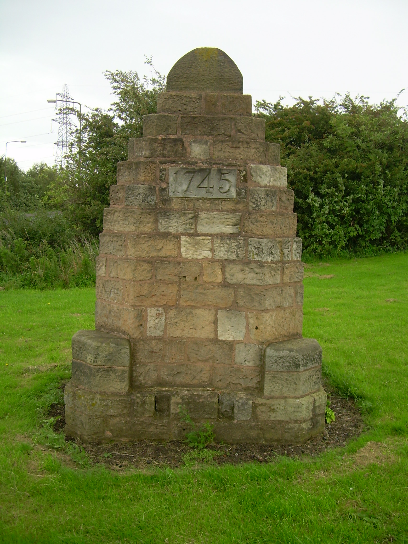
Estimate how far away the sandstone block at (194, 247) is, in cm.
423.7
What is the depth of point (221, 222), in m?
4.17
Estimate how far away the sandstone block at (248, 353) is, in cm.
428.1
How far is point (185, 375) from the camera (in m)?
4.22
